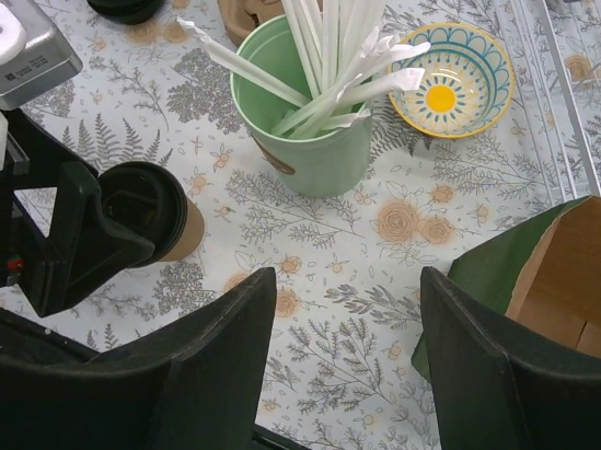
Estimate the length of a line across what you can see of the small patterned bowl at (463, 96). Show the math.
Actual size ≈ 11.1 cm
Opposite edges: (451, 24), (451, 137)
Apparent size = 137 - 24 = 113 px
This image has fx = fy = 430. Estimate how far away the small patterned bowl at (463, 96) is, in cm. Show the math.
Depth = focal length × actual size / apparent size = 430 × 11.1 / 113 = 42.2 cm
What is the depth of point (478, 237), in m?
0.439
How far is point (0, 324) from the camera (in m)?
0.435
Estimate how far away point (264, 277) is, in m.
0.132
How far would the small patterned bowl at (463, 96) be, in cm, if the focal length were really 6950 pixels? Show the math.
Depth = focal length × actual size / apparent size = 6950 × 11.1 / 113 = 682.7 cm
